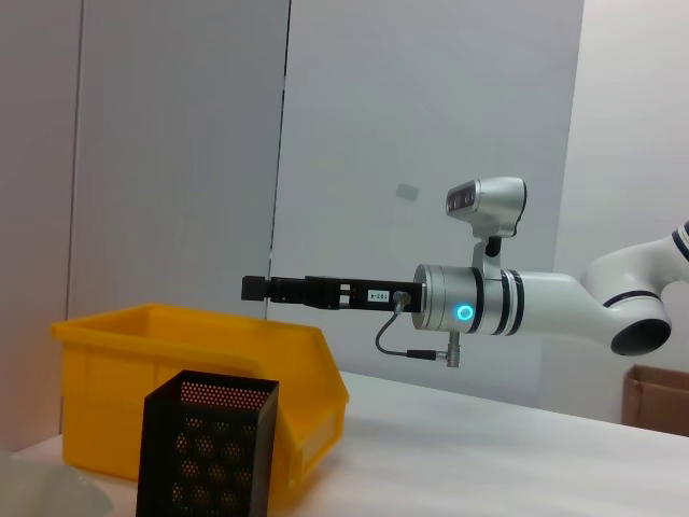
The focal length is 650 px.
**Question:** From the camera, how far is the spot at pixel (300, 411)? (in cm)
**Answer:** 60.3

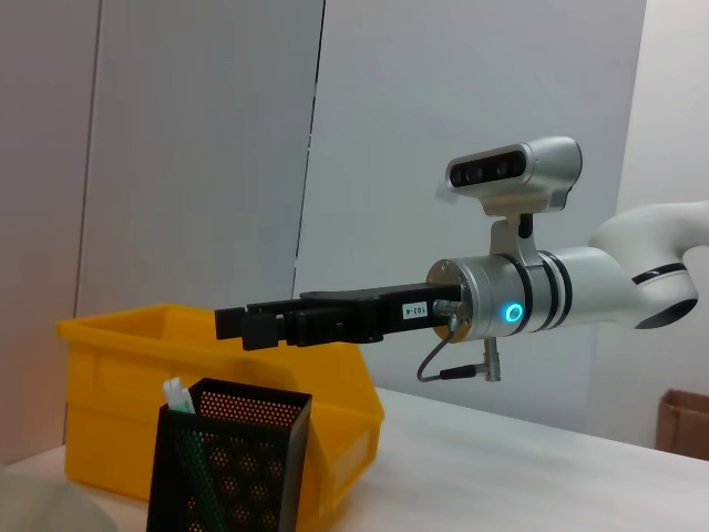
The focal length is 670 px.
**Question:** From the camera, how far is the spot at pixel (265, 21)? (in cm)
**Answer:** 79.0

